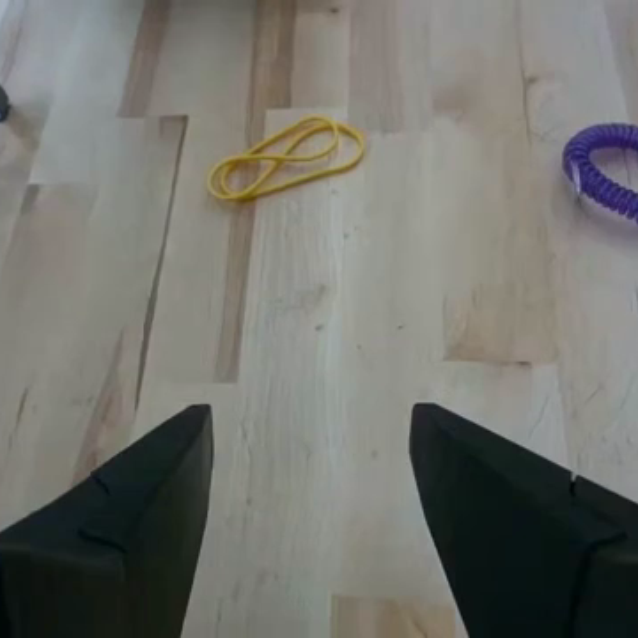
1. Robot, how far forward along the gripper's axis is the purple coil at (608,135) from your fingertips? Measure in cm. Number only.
17.5
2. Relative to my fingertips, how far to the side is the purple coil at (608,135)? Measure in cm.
right by 14.6
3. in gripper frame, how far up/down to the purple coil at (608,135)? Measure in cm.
up by 4.8
